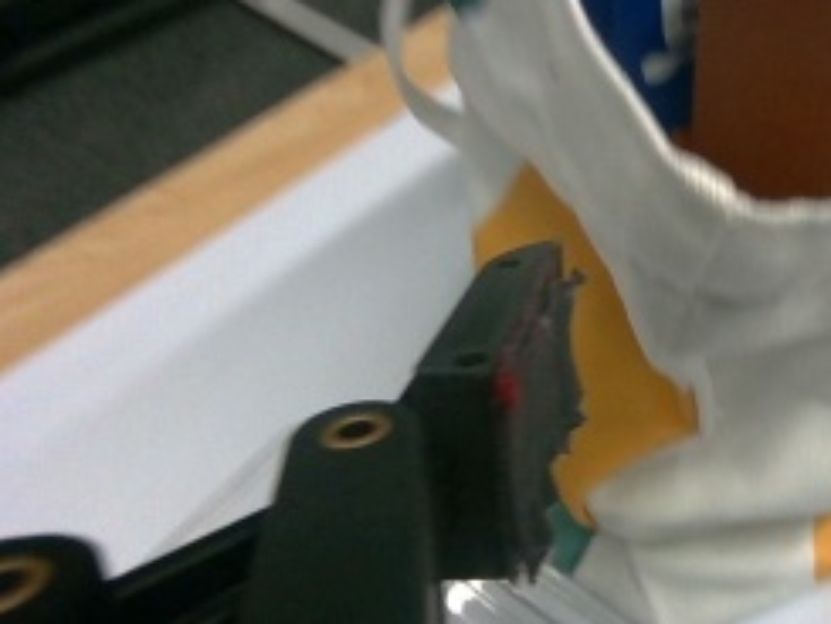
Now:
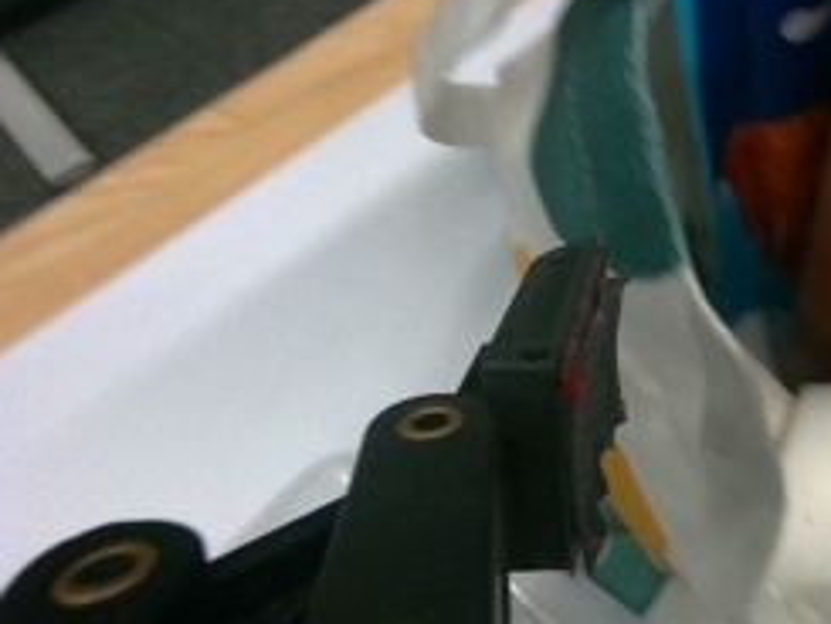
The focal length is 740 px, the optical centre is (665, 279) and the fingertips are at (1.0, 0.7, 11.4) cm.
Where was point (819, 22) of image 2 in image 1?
[669, 68]
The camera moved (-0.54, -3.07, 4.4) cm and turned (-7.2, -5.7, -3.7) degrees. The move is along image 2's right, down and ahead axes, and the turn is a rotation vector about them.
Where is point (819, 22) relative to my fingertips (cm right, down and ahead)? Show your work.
Same point in image 1: (669, 68)
Lens distortion: small
Corrected for the turn = (669, 68) rotated by (7.2, 5.7, 3.7) degrees = (762, -35)
Disparity in x = 762 - 819 = -57 px
Pixels from centre = 762 - 665 = 97 px
Depth = (focal length * move right - pixels from centre * move ahead) / disparity = (740 * (-0.54) - 97 * 4.4) / (-57) = (-399.6 - 426.8) / (-57) = -826.4 / (-57) = 14.5 cm
Right of the camera = (x - centre x) * depth / focal length = (819 - 665) * 14.5 / 740 = 3.0 cm
Down from the camera = (y - centre y) * depth / focal length = (22 - 279) * 14.5 / 740 = -5.0 cm
From the fingertips = (right, down, depth) - fingertips = (3.0, -5.0, 14.5) - (1.0, 0.7, 11.4) = (2.0, -5.7, 3.1) cm
Between the fingers? no
